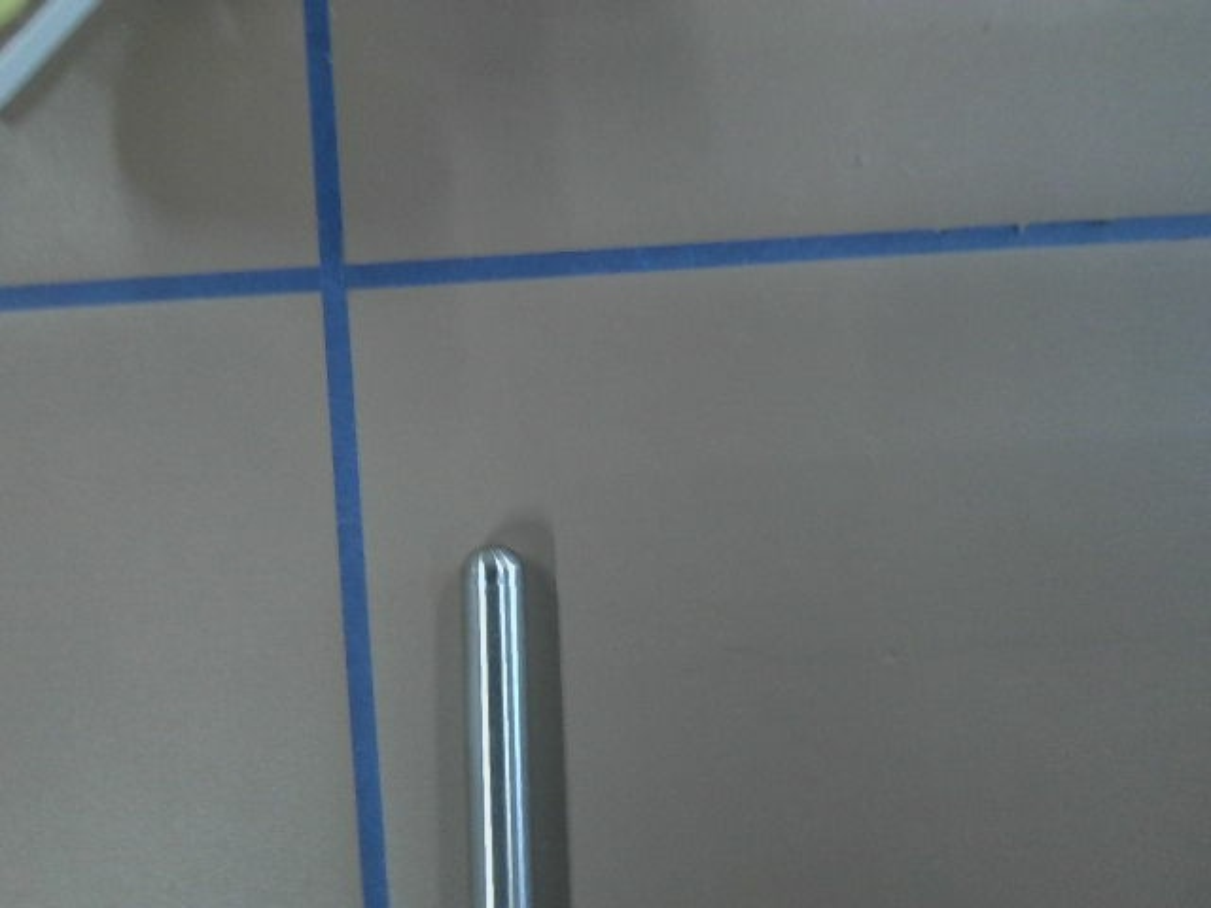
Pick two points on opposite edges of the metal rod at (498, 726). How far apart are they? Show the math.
True size ≈ 2.2 cm
Opposite edges: (467, 728), (524, 726)
Size in the image = sqrt((524 - 467)^2 + (728 - 726)^2) = 57 px
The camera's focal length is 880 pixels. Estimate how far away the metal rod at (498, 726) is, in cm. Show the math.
Depth = focal length * true size / size in the image = 880 * 2.2 / 57 = 34.0 cm
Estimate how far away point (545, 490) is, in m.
0.34
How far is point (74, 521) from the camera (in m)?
0.34
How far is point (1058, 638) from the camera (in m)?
0.34
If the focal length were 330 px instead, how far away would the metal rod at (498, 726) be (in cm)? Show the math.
Depth = focal length * true size / size in the image = 330 * 2.2 / 57 = 12.7 cm
